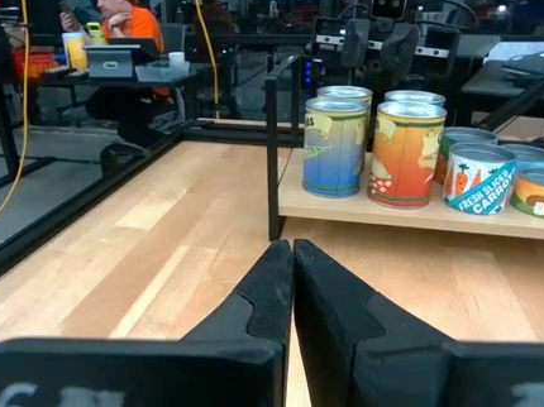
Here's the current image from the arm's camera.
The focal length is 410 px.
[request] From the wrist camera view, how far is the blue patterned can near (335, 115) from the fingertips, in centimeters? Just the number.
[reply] 33
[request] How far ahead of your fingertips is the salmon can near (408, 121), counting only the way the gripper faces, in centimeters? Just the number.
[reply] 30
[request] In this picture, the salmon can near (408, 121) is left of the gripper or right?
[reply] right
